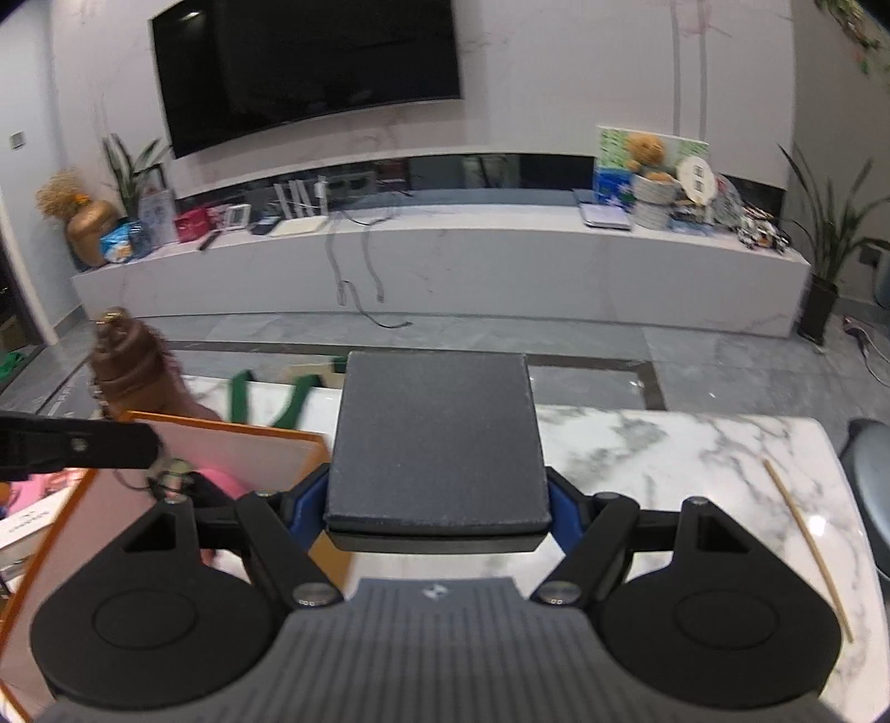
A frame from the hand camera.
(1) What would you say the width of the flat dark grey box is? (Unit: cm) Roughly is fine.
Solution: 6 cm
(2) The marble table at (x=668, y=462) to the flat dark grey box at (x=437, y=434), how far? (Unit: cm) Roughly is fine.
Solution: 33 cm
